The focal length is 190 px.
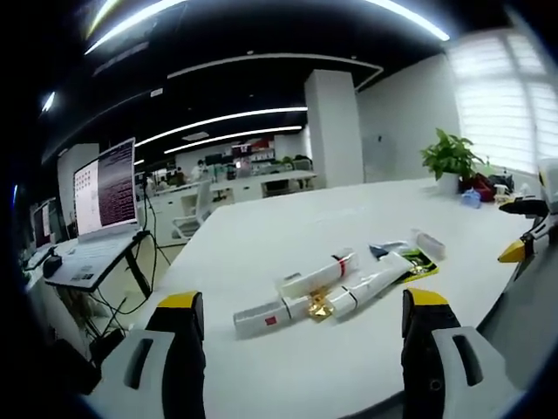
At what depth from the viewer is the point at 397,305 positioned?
23.7 centimetres

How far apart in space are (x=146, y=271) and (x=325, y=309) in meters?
2.378

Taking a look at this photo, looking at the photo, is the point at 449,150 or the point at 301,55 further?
the point at 301,55

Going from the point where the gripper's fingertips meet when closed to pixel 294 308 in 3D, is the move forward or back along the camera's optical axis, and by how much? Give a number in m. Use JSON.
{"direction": "forward", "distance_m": 0.124}

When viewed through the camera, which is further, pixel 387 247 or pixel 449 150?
pixel 449 150

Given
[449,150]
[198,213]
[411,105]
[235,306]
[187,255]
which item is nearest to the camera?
[235,306]

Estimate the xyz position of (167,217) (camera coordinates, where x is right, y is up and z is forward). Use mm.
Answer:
(-1840, -51, 2156)

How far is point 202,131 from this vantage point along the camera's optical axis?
4313 mm

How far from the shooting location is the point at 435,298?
7.8cm

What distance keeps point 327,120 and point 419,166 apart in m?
1.608

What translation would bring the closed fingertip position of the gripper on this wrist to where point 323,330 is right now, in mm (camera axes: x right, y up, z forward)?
(40, -114, 99)

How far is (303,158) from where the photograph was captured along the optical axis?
437.9 centimetres

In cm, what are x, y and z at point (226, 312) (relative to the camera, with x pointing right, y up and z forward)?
(-12.4, -17.1, 27.3)

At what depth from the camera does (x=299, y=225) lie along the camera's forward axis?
64.0 centimetres

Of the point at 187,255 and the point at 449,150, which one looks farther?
the point at 449,150

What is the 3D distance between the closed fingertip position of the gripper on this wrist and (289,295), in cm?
17.1

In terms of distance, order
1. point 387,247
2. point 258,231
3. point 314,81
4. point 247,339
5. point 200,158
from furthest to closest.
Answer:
point 200,158
point 314,81
point 258,231
point 387,247
point 247,339

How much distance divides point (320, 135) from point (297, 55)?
1.361 m

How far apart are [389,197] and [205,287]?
86.8 cm

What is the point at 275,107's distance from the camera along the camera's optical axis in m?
3.989

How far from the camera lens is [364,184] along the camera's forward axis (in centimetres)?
125.2

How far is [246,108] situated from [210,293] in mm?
4605

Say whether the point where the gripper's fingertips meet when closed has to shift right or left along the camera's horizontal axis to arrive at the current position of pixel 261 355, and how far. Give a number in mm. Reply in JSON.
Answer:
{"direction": "left", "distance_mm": 44}

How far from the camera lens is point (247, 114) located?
410.0 cm

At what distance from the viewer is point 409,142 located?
236.2 cm

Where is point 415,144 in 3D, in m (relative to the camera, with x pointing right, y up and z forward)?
(1.807, 1.065, 2.259)

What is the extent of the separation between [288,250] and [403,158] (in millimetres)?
2923
